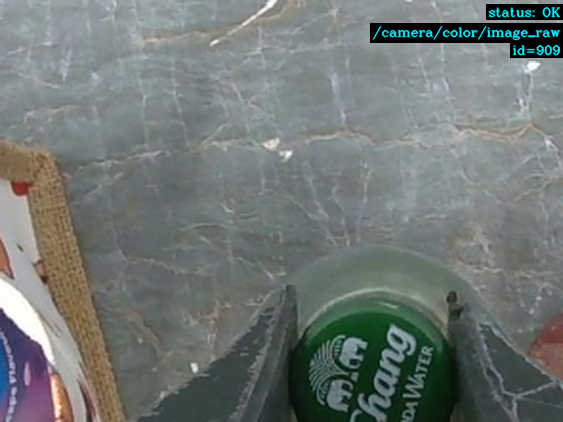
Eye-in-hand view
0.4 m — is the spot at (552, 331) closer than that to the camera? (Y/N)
Y
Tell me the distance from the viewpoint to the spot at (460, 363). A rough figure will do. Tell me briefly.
About 0.11 m.
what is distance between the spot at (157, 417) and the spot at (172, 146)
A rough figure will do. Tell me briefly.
About 0.22 m apart.
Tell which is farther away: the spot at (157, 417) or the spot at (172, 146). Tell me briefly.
The spot at (172, 146) is more distant.
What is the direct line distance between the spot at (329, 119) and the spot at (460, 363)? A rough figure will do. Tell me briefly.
About 0.20 m, straight-line.
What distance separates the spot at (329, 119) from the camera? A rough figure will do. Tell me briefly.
It's roughly 0.30 m from the lens.
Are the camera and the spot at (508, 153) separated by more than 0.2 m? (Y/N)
Y
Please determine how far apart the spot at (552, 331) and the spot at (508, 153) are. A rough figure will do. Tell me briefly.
Roughly 0.08 m in a straight line.
